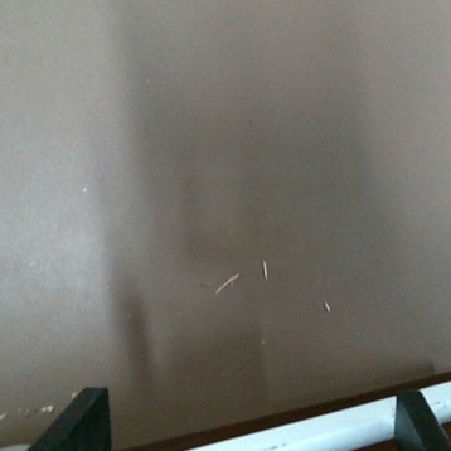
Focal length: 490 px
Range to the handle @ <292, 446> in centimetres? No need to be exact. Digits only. 16
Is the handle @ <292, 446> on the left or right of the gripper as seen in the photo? right
